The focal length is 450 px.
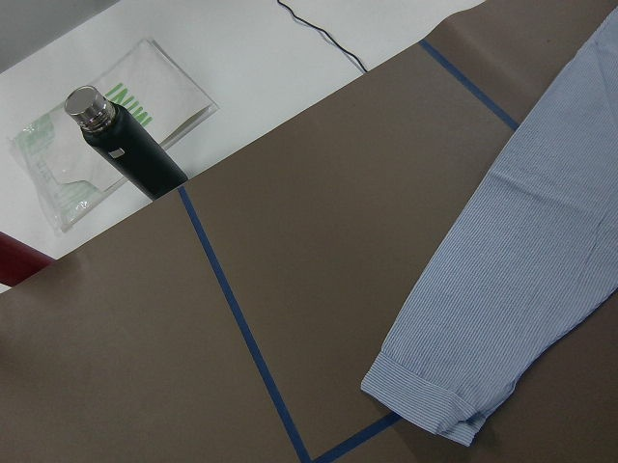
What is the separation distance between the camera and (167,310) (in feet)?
1.818

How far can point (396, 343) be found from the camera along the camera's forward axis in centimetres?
46.8

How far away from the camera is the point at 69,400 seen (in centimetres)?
53.4

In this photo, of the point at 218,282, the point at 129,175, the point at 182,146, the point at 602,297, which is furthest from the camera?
the point at 182,146

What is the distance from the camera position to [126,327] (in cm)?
55.7

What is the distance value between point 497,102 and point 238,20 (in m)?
0.592

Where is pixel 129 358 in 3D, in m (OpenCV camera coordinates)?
(-0.215, 0.149, 0.538)

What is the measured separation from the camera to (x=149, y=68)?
36.53 inches

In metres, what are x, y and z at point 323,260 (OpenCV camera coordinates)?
(0.016, 0.032, 0.531)

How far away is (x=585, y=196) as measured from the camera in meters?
0.487

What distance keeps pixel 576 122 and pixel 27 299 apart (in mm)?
739

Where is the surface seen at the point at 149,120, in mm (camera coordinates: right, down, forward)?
(-308, -220, 864)

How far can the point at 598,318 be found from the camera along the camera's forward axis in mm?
435

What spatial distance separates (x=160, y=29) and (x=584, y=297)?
3.106 feet

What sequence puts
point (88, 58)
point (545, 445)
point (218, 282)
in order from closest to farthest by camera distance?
point (545, 445)
point (218, 282)
point (88, 58)

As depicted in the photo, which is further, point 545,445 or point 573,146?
point 573,146

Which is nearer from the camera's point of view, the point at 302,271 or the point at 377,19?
the point at 302,271

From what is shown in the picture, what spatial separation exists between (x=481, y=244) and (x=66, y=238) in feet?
2.258

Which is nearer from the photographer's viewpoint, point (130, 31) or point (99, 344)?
point (99, 344)

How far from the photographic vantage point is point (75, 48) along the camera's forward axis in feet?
3.359

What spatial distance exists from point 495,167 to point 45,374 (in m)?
0.600

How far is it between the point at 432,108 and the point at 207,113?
0.435m

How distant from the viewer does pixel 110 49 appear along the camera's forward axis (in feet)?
3.247
